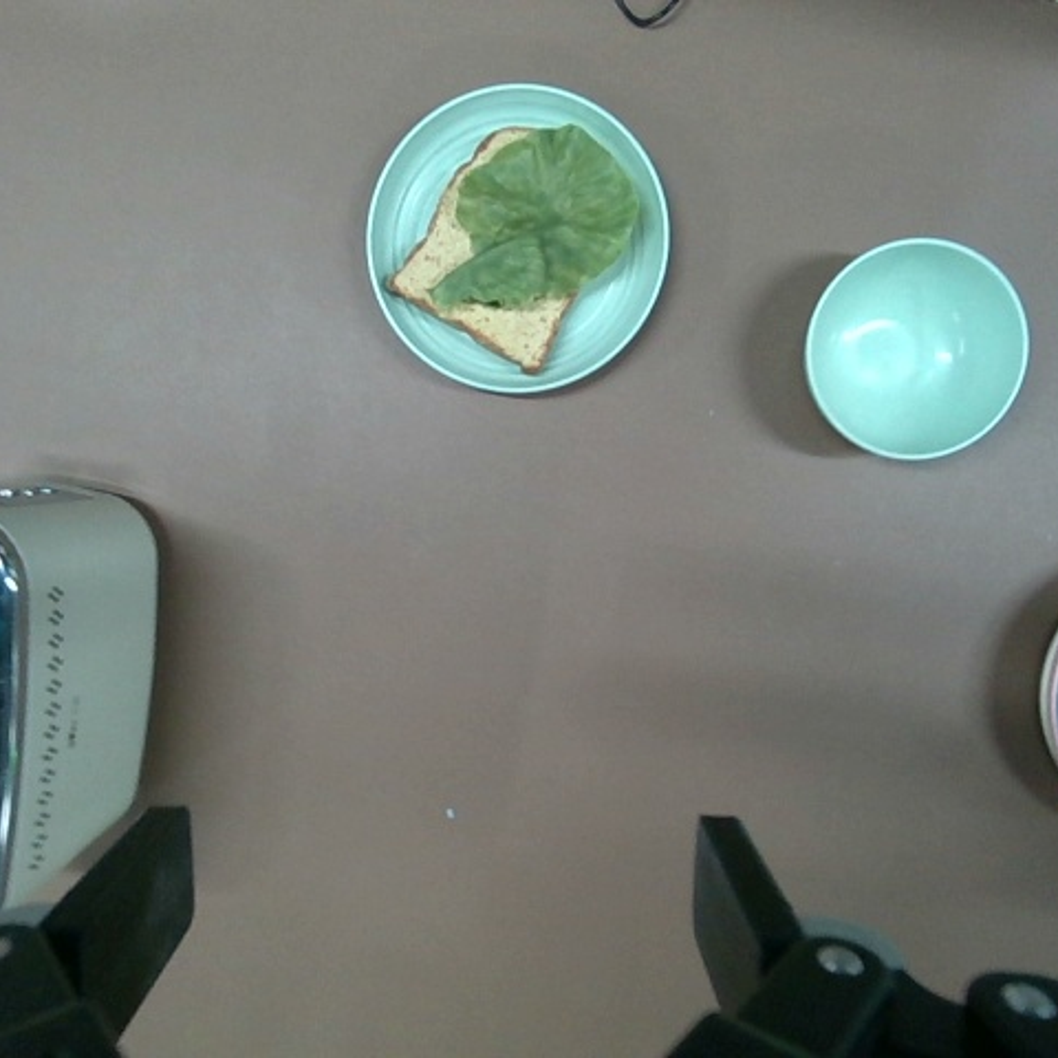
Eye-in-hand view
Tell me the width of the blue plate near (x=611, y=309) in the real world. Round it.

8 inches wide.

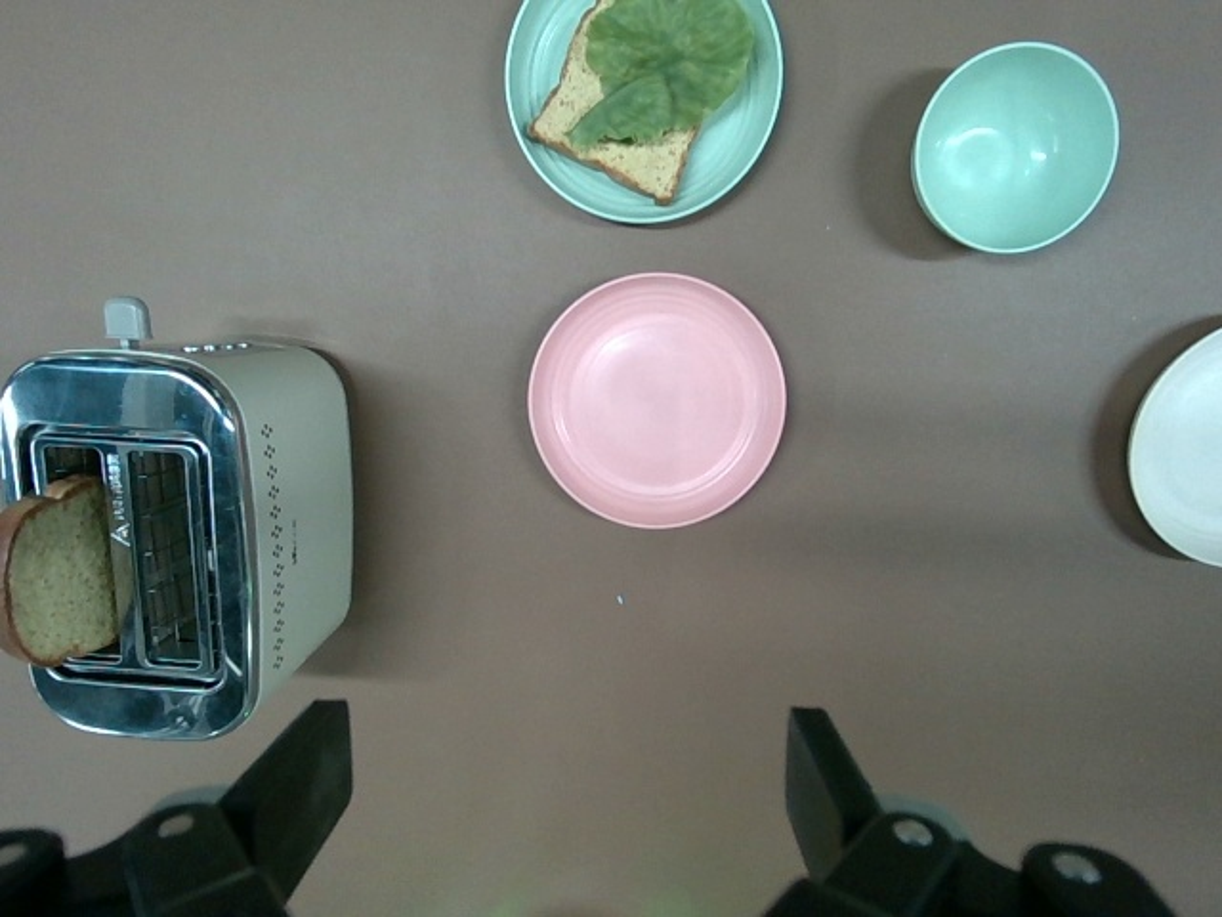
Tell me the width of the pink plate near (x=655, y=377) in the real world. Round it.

8 inches wide.

